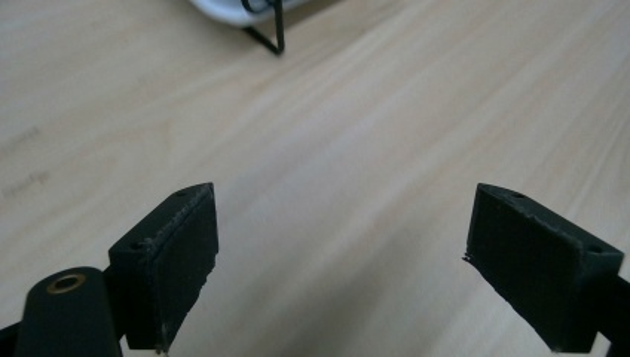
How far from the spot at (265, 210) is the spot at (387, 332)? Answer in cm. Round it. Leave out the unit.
7
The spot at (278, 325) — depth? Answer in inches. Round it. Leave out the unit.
5
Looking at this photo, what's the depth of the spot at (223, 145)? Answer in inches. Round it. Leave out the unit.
6
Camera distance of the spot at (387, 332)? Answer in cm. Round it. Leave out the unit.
13
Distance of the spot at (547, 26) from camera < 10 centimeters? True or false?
False
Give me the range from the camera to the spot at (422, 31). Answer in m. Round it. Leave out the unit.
0.21
